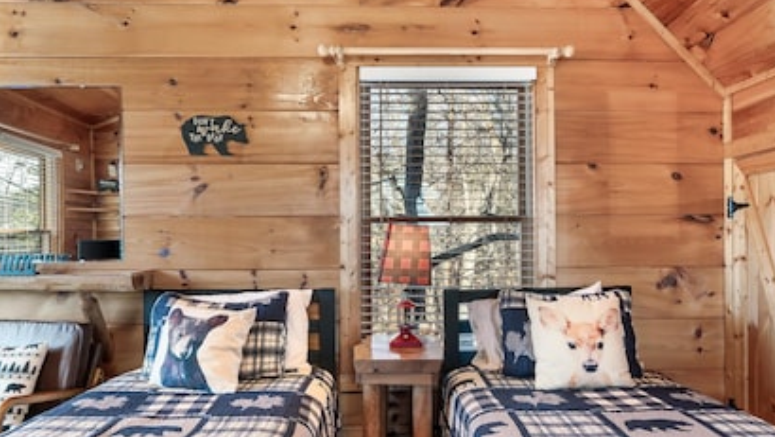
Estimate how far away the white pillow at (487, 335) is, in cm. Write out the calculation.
Edges: (483, 298), (488, 370)
True span ≈ 35.0 cm
Apparent span = √((488 - 483)² + (370 - 298)²) = 72 px
Focal length ≈ 580 px
Distance from the camera = focal length · true span / apparent span = 580 · 35.0 / 72 = 281.9 cm
